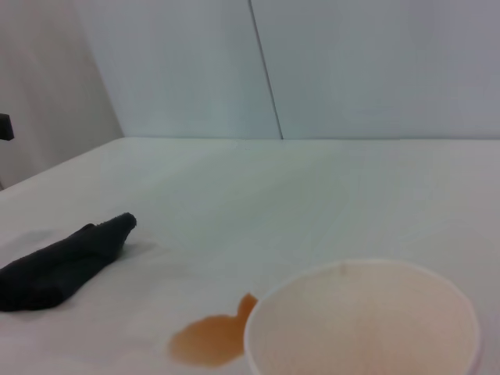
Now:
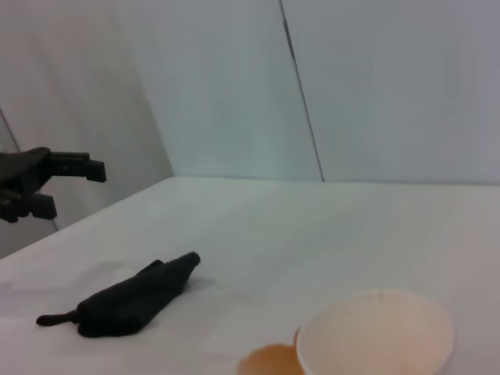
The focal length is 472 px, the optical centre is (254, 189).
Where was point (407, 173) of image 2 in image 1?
[371, 128]
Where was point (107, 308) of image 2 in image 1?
[25, 278]
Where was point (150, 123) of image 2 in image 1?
[99, 81]
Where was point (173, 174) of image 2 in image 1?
[123, 135]
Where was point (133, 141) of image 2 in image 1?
[81, 101]
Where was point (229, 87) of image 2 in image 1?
[178, 33]
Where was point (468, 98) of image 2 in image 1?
[439, 40]
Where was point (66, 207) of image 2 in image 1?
[13, 174]
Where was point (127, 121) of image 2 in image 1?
[75, 79]
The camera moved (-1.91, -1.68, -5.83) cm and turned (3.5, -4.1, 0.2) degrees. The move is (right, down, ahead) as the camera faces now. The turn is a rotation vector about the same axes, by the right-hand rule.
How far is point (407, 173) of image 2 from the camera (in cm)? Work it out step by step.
Match in image 1: (371, 128)
Lens distortion: small
Without the rotation = (371, 128) rotated by (-3.5, 4.1, -0.2) degrees = (407, 156)
Disparity in y = 156 − 173 = -17 px
Pixels from centre = 156 − 189 = -33 px
Depth = (focal length × move down − pixels from centre × move ahead) ÷ disparity = (472 × (-1.68) − (-33) × (-5.83)) ÷ (-17) = (-792.96 − 192.39) ÷ (-17) = -985.35 ÷ (-17) = 58.0 cm
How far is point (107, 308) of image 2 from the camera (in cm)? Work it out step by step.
Match in image 1: (25, 278)
Lens distortion: small
Without the rotation = (25, 278) rotated by (-3.5, 4.1, -0.2) degrees = (63, 306)
Disparity in x = 63 − 107 = -44 px
Pixels from centre = 63 − 254 = -191 px
Depth = (focal length × move right − pixels from centre × move ahead) ÷ disparity = (472 × (-1.91) − (-191) × (-5.83)) ÷ (-44) = (-901.52 − 1113.53) ÷ (-44) = -2015.05 ÷ (-44) = 45.8 cm
